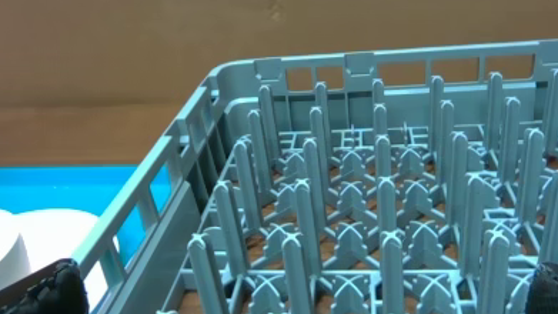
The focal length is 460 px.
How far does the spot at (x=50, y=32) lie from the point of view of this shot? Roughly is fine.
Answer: 0.67 meters
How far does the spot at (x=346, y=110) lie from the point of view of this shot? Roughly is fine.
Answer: 0.49 meters
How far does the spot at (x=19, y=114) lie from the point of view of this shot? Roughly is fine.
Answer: 0.72 meters
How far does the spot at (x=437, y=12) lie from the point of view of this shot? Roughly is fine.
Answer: 0.54 meters
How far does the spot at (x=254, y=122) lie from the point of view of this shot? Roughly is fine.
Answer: 0.47 meters
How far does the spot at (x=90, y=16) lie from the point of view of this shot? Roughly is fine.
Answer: 0.64 meters
